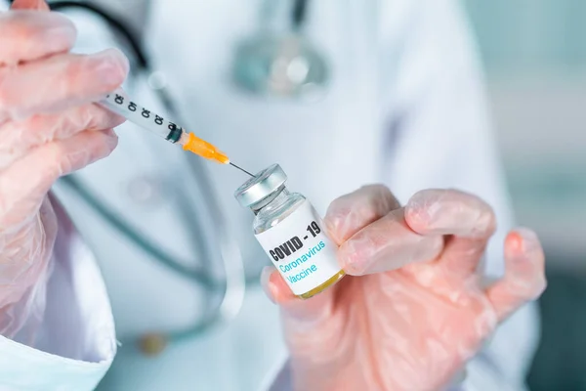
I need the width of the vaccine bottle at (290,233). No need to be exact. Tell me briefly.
It measures about 2 centimetres.
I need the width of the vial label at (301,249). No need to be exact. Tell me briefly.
It measures about 3 centimetres.
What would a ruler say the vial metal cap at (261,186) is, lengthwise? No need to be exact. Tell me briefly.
2 centimetres end to end.
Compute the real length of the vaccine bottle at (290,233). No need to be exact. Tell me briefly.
Probably 5 centimetres.
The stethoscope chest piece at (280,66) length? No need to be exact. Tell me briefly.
About 5 centimetres, I think.
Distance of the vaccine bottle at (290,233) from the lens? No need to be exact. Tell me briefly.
I'd estimate 38 centimetres.
